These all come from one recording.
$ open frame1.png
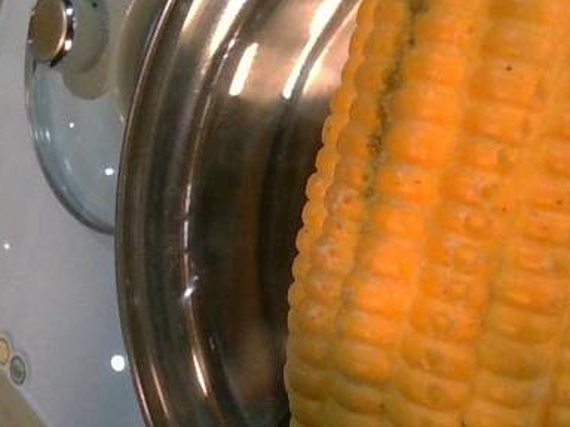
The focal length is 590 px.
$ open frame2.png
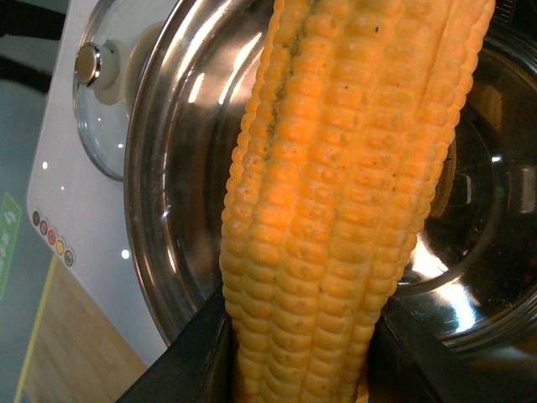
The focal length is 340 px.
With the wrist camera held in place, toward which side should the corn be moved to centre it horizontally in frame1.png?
left
